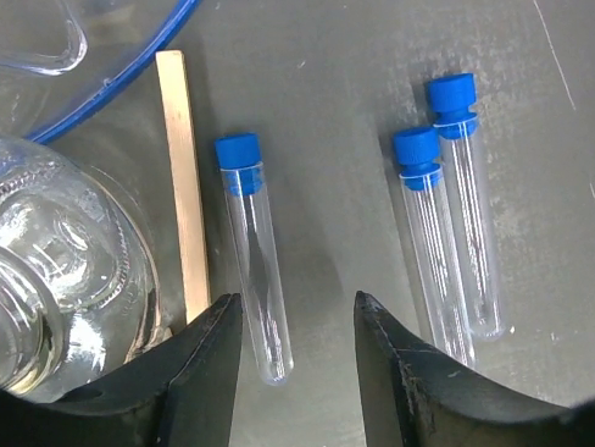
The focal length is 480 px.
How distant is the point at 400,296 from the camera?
0.16 metres

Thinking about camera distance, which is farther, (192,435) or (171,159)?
(171,159)

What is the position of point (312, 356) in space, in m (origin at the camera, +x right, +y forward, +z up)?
(0.005, 0.168, -0.047)

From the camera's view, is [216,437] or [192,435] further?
[216,437]

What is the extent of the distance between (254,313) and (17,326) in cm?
8.1

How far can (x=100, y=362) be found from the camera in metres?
0.11

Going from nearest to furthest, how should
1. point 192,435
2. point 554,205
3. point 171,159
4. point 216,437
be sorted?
1. point 192,435
2. point 216,437
3. point 171,159
4. point 554,205

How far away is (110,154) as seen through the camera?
0.478 ft

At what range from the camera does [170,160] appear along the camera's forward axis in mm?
147

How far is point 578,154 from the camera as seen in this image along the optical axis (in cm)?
15.5

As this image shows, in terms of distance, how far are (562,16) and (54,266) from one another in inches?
6.09

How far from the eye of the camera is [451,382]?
0.260ft

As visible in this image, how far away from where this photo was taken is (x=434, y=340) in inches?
6.66

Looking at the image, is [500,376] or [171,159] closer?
[171,159]

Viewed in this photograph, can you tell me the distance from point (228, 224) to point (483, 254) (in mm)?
86

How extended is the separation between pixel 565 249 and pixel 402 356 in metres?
0.10

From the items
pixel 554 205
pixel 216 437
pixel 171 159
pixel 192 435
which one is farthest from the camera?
pixel 554 205

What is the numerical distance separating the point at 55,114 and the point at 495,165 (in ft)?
0.45

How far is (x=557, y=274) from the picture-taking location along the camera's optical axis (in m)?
0.17

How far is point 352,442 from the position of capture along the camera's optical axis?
179 mm

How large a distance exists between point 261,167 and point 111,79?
5.0 cm

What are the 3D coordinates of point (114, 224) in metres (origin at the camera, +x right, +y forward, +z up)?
(-0.041, 0.106, 0.000)

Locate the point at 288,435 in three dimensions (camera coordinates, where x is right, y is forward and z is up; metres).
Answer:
(-0.004, 0.177, -0.080)
